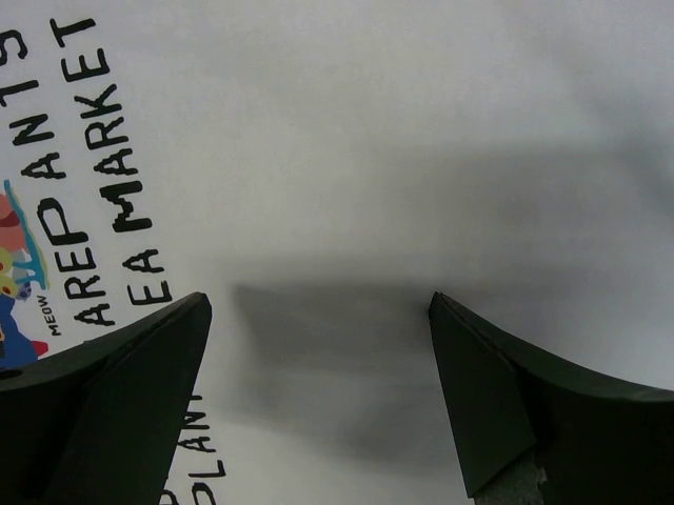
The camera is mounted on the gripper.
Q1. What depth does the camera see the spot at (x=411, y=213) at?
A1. 14.0 centimeters

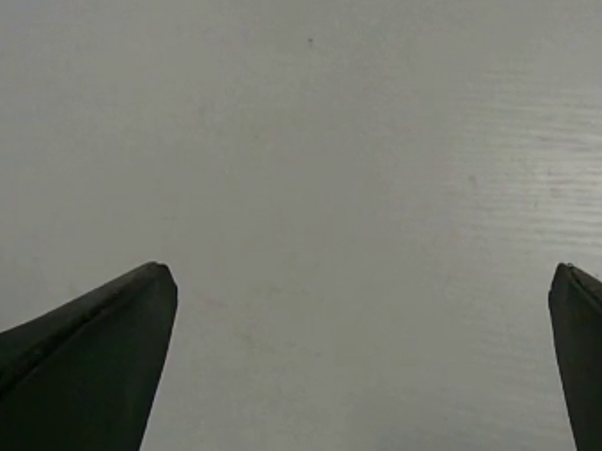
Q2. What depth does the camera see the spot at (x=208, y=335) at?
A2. 34.2 centimeters

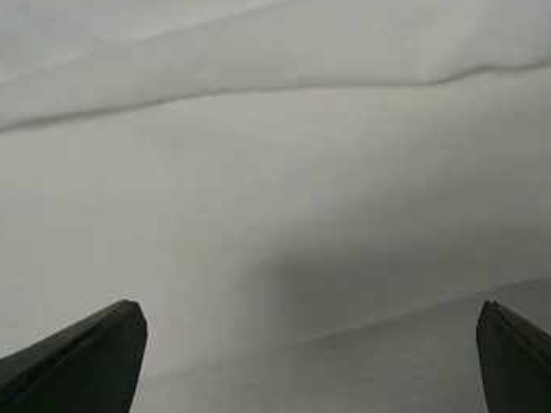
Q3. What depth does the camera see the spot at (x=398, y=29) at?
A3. 18.9 centimeters

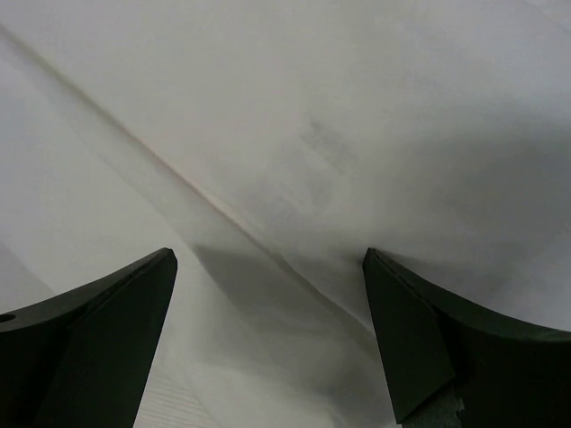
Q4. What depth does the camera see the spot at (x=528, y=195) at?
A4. 12.3 centimeters

